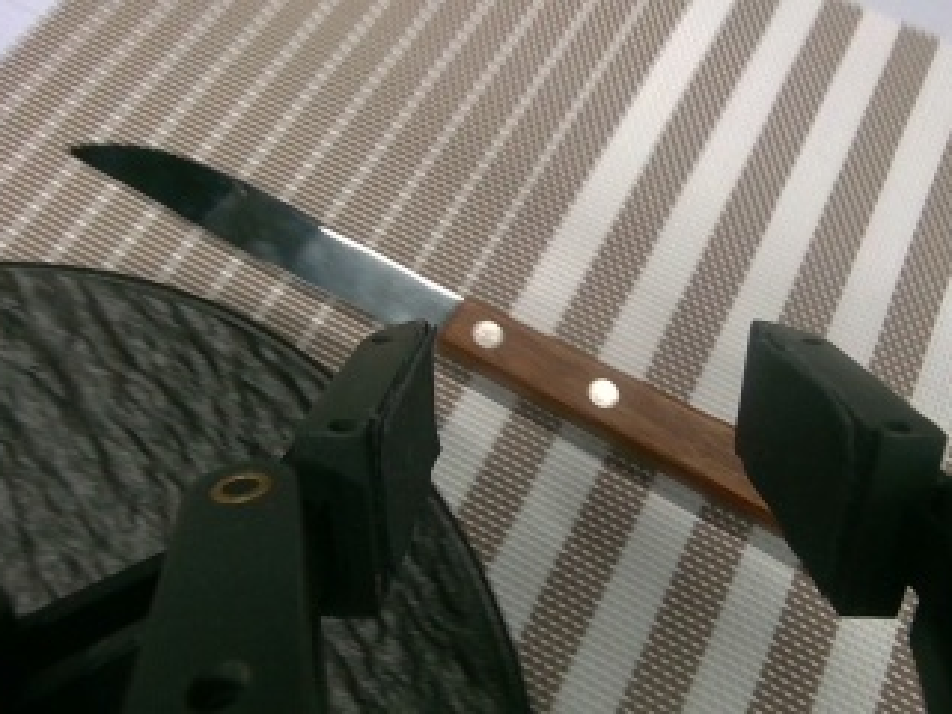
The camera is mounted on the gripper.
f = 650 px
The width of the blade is 1.5 cm.
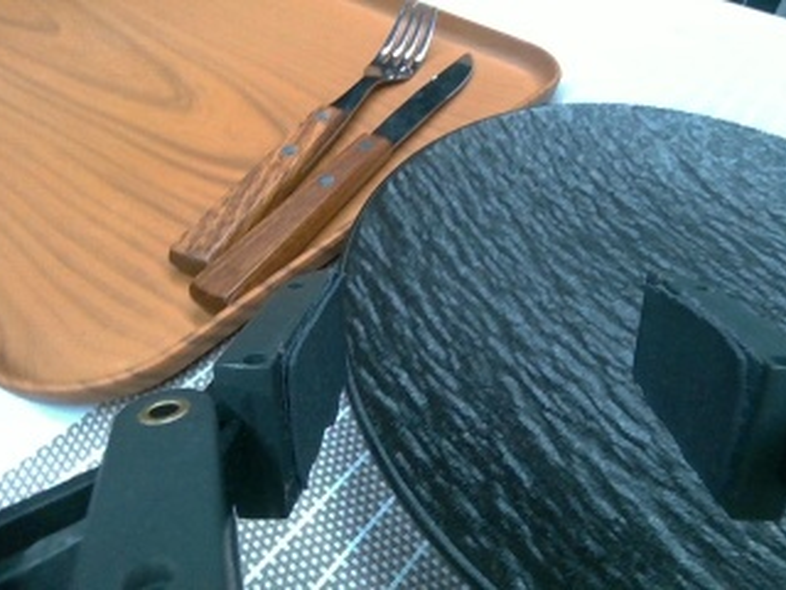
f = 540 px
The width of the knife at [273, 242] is 1.4 cm.
